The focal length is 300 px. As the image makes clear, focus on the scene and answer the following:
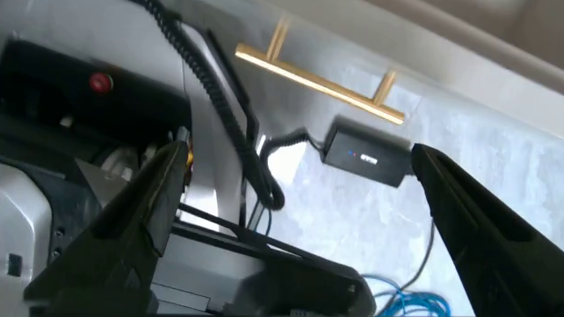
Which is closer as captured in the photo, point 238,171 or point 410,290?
point 238,171

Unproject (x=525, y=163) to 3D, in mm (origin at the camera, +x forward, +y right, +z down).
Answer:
(784, 650, 12)

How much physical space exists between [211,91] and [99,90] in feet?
0.550

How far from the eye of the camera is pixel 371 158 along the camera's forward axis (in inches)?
27.95

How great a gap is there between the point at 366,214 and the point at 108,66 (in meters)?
0.662

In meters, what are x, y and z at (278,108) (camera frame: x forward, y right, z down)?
(0.696, -0.009, -0.117)

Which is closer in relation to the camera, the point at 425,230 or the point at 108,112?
the point at 108,112

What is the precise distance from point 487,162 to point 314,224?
49.0cm

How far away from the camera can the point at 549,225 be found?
0.860 meters

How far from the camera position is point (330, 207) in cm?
77.4

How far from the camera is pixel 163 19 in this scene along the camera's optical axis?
0.374 meters

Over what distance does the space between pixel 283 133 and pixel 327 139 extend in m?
0.106

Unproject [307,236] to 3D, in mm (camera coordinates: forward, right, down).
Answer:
(809, 69, 215)

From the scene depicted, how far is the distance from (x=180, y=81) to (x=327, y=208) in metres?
0.505

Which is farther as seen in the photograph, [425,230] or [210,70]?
[425,230]

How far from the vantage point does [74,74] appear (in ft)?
1.385

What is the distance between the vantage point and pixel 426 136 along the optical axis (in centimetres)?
74.0

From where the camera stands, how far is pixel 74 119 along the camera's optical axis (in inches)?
18.01

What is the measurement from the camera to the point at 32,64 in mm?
417

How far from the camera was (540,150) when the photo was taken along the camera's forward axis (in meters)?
0.773

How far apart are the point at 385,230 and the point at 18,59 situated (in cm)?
83.8
